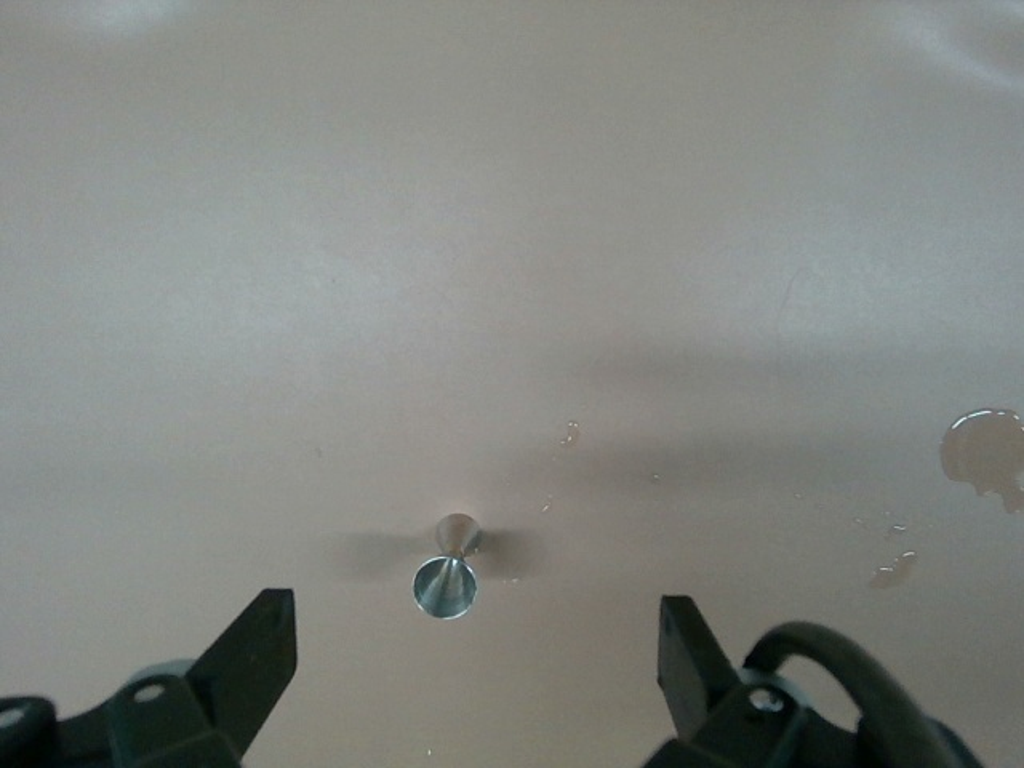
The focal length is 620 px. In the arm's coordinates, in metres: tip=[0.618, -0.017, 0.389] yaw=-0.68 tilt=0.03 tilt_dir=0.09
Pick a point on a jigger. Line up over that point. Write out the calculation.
Jigger: pixel (445, 583)
Spot straight below the gripper: (498, 429)
Error right in the picture ≈ -0.041 m
Error up in the picture ≈ -0.102 m
Picture right, in the arm's axes = (cos(yaw), sin(yaw)) = (cos(-0.68), sin(-0.68)) = (0.778, -0.629)
Picture up, in the arm's axes = (-sin(yaw), cos(yaw)) = (0.629, 0.778)
Move = error right × picture right + error up × picture up = -0.041 × (0.778, -0.629) + (-0.102) × (0.629, 0.778) = (-0.096, -0.054) m
New position = tip + move = (0.618, -0.017) + (-0.096, -0.054) = (0.522, -0.071) m
Distance to move = √((-0.096)² + (-0.054)²) = 0.110 m
Already lined up (within 0.02 m)? 0.110 ≥ 0.02, so no
